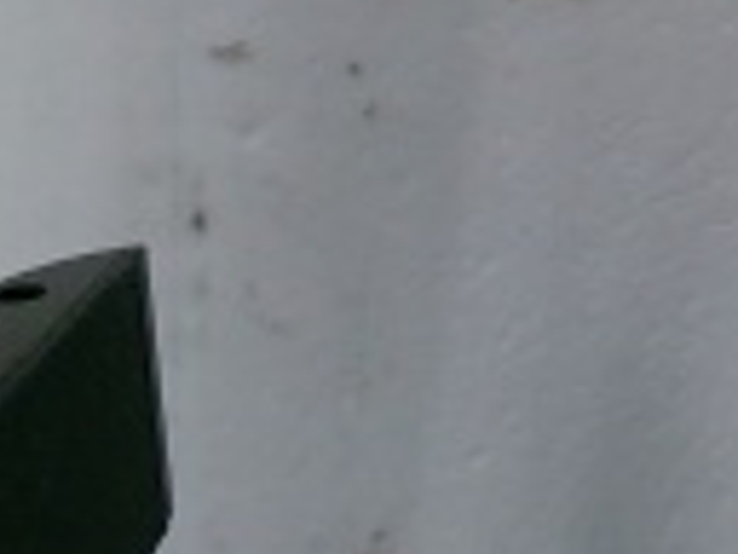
Is it more than 10 centimetres from the camera to the spot at column 354, row 453? (Y/N)
Y.

The spot at column 487, row 95 is how far from the camera, in centimeters?
About 22.1 centimetres.

What is the distance between the camera and the spot at column 717, row 435, in centimeters?
About 22.1 centimetres.

Find the depth of the spot at column 106, row 239. (Unit: centimeters)
About 24.6 centimetres.

Distance of the spot at column 2, row 83 from the lens, in centimeters?
About 24.5 centimetres.

distance from camera to the spot at column 366, row 487, in centimeters?
About 24.1 centimetres.

